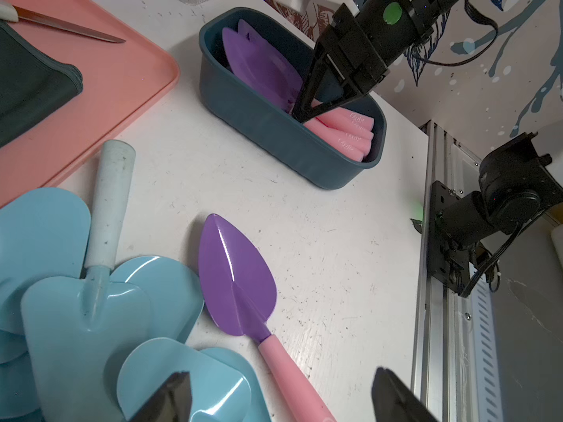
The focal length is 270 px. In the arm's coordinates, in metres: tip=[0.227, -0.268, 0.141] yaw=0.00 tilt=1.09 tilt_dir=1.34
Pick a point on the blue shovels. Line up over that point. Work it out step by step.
Blue shovels: pixel (85, 319)
Going straight down, the gripper lands at: (215, 397)
Error right in the image ≈ -0.089 m
Error up in the image ≈ 0.038 m
Image right, in the arm's axes = (cos(yaw), sin(yaw)) = (cos(0.00), sin(0.00)) = (1.000, 0.000)
Image up, in the arm's axes = (-sin(yaw), cos(yaw)) = (0.000, 1.000)
Move = error right × image right + error up × image up = -0.089 × (1.000, 0.000) + 0.038 × (0.000, 1.000) = (-0.089, 0.038) m
Target = tip + move = (0.227, -0.268) + (-0.089, 0.038) = (0.138, -0.230) m
Length of the move = √((-0.089)² + 0.038²) = 0.097 m
Lined up before moving (within 0.02 m)? 0.097 ≥ 0.02, so no
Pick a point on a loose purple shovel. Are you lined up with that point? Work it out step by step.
Loose purple shovel: pixel (236, 278)
Going straight down, the gripper lands at: (215, 397)
Error right in the image ≈ 0.006 m
Error up in the image ≈ 0.083 m
Image right, in the arm's axes = (cos(yaw), sin(yaw)) = (cos(0.00), sin(0.00)) = (1.000, 0.000)
Image up, in the arm's axes = (-sin(yaw), cos(yaw)) = (0.000, 1.000)
Move = error right × image right + error up × image up = 0.006 × (1.000, 0.000) + 0.083 × (0.000, 1.000) = (0.006, 0.083) m
Target = tip + move = (0.227, -0.268) + (0.006, 0.083) = (0.233, -0.185) m
Length of the move = √(0.006² + 0.083²) = 0.083 m
Lined up (within 0.02 m)? 0.083 ≥ 0.02, so no
